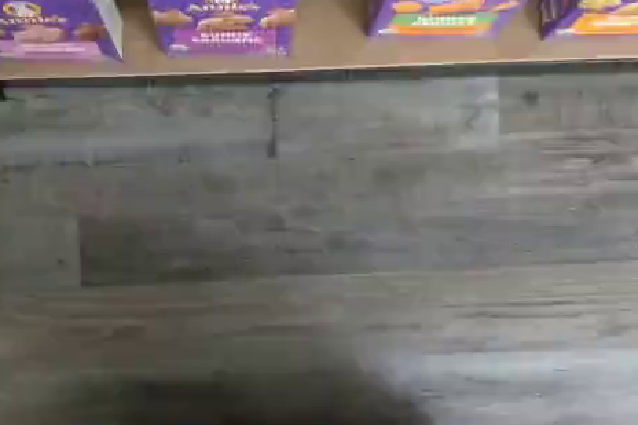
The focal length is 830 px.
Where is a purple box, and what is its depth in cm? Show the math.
Position in the image: (248, 15)
Edges: (154, 18), (294, 18)
Size in pixels = 294 - 154 = 140 px
Physical size ~ 13.7 cm
Depth = focal length * physical size / size in pixels = 830 * 13.7 / 140 = 81.2 cm
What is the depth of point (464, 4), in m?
0.817
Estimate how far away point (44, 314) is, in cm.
99.4
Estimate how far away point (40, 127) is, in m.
0.997
